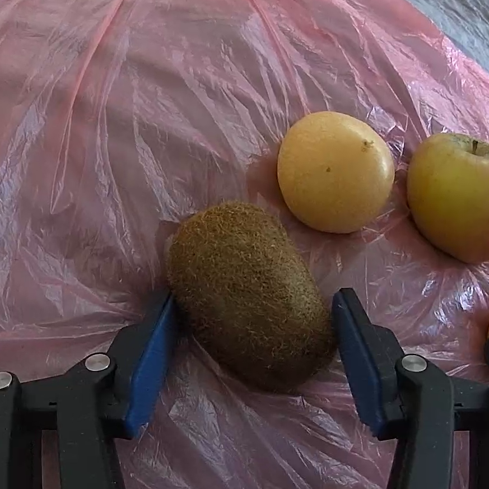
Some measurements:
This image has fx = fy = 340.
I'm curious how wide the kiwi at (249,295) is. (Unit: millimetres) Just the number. 41
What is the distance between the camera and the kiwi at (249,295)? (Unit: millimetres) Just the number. 95
